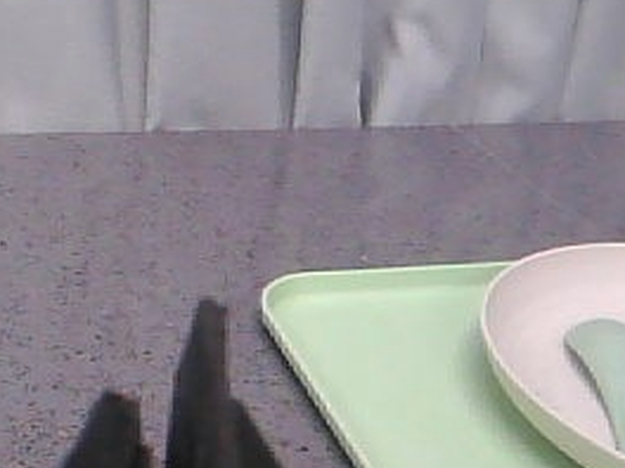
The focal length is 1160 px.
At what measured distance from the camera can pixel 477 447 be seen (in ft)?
1.626

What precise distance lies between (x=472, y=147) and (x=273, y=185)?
17.6 cm

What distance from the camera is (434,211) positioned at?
728 mm

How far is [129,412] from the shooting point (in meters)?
0.118

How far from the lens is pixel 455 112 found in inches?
34.83

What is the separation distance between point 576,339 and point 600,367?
0.076 ft

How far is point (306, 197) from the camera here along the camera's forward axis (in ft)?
2.371

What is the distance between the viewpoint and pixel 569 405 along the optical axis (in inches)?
20.71

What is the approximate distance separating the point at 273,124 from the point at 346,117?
5.7 centimetres

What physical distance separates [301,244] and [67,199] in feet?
0.465

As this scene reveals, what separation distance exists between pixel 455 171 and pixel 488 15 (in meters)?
0.146

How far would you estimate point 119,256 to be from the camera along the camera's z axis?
617 mm

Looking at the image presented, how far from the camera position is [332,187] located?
740mm

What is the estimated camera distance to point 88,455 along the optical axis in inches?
4.18

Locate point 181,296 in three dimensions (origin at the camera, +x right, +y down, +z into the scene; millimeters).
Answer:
(-66, 32, 585)

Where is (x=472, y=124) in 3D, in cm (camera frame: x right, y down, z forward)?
(11.9, -8.3, 89.1)

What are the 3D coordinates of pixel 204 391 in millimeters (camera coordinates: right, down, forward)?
(-11, 16, 115)
